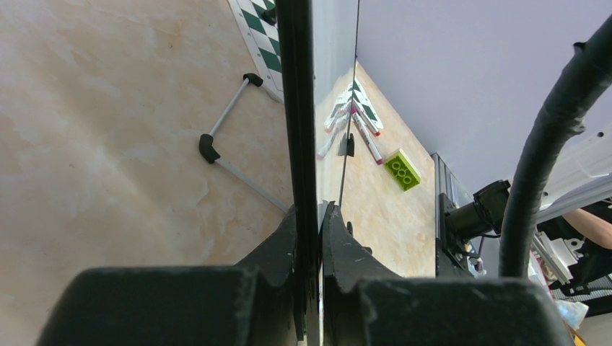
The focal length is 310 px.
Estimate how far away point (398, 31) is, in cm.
77.4
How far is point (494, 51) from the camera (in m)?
0.731
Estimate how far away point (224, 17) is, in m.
0.399
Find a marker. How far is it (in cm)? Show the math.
Pixel: (358, 120)
Edge pixels: (353, 112), (381, 164)
Apparent size = sqrt((381 - 353)^2 + (164 - 112)^2) = 59 px
Actual size: about 10.7 cm
Depth = focal length * actual size / apparent size = 310 * 10.7 / 59 = 56.2 cm
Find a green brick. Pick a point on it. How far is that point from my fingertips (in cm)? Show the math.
Where the fingertips would meet: pixel (311, 213), depth: about 14.9 cm
Green brick: pixel (402, 171), depth: about 54.0 cm
Ahead = object depth - fingertip depth = 54.0 - 14.9 = 39.1 cm
Right of the fingertips: about 15.8 cm
Down from the fingertips: about -2.2 cm
Straight-line distance = sqrt(ahead^2 + right^2 + down^2) = sqrt(39.1^2 + 15.8^2 + (-2.2)^2) = 42.2 cm
